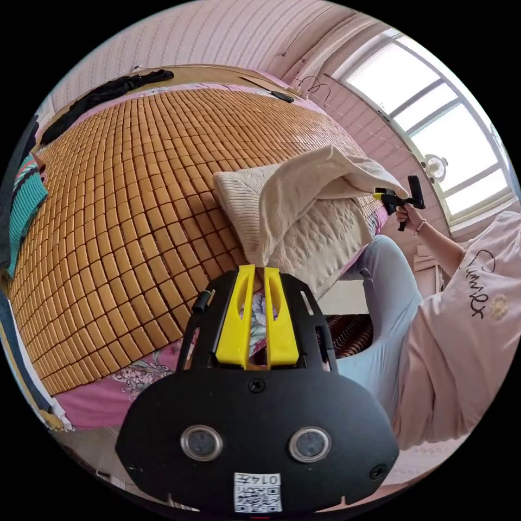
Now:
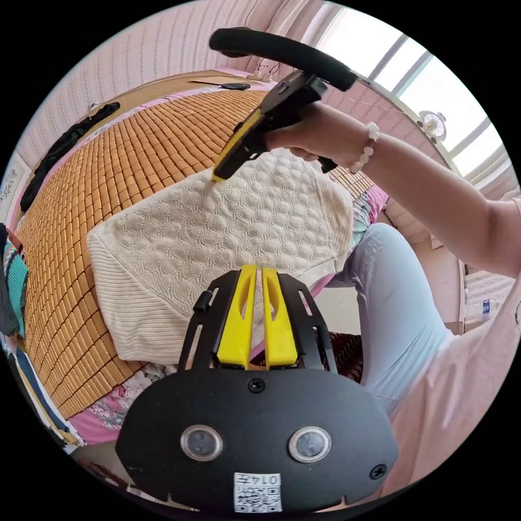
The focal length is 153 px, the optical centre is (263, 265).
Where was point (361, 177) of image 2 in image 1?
[372, 200]
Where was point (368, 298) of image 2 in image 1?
[375, 283]
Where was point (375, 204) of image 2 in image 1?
[380, 222]
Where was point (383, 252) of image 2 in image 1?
[385, 254]
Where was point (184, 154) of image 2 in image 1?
[265, 145]
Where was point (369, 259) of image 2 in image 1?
[375, 257]
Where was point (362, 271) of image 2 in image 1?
[369, 264]
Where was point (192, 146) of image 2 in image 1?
[270, 141]
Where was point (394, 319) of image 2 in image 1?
[393, 295]
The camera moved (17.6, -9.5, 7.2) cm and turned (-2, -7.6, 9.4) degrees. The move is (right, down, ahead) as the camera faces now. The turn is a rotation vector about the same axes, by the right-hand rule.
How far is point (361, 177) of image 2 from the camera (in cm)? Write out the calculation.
Match in image 1: (372, 200)
Lens distortion: too large to triangulate
Depth ~ 39.3 cm
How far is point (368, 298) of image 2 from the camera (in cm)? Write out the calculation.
Match in image 1: (375, 283)
Lens distortion: too large to triangulate
Depth ~ 28.7 cm
